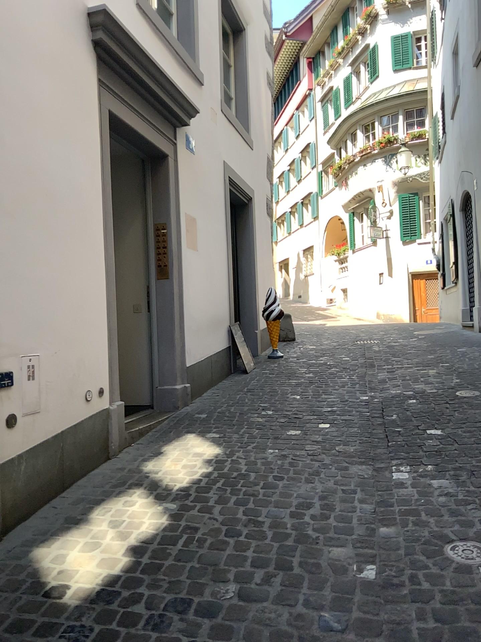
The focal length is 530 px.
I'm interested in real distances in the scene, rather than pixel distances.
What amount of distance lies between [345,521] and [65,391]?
1.70 metres

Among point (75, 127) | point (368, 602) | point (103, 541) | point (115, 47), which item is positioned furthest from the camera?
point (115, 47)

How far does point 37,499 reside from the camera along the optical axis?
2775 mm

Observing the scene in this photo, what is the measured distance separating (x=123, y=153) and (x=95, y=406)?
7.60 feet

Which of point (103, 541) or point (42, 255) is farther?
point (42, 255)

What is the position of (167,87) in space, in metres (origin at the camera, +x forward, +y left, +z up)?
(4.58, 0.63, 1.98)

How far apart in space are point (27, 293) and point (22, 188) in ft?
1.78

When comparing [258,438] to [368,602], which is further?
[258,438]

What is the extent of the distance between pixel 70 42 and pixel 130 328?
8.11 ft

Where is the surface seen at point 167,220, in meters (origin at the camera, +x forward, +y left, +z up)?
(4.88, 0.67, 0.90)

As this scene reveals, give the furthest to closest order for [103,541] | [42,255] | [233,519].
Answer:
[42,255], [233,519], [103,541]

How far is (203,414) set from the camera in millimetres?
4512

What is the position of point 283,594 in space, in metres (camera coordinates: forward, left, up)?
(1.98, -0.15, -1.02)

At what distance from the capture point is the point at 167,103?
4.64 m

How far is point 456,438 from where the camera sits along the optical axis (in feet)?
11.3

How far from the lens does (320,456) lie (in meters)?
3.34

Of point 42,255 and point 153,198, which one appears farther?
point 153,198

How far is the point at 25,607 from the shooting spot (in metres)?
1.97

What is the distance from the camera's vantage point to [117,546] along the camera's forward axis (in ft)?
7.72

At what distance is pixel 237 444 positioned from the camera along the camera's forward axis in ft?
12.0

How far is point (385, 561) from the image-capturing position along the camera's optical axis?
7.11 ft

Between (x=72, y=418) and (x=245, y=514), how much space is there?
121 centimetres

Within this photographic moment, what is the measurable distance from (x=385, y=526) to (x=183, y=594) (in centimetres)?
99
